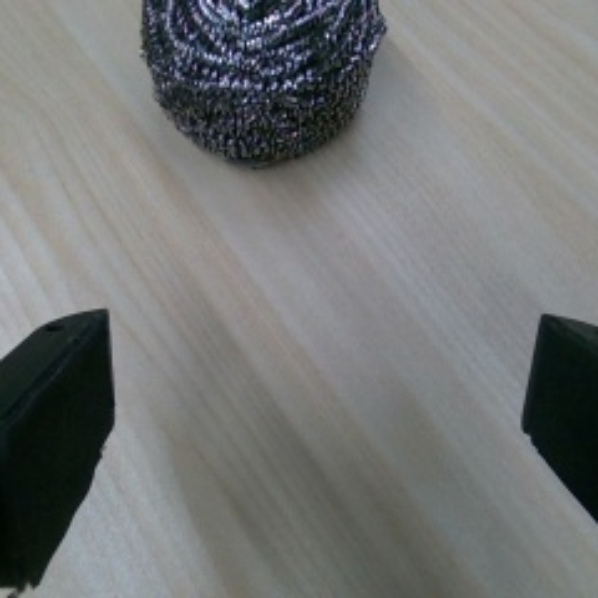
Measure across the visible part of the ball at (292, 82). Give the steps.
True size ≈ 5.2 cm
Edge pixels: (153, 82), (367, 82)
Size in pixels = 367 − 153 = 214 px
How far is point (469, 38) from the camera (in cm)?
15.8
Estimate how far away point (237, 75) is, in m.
0.118
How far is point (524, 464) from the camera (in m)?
0.131
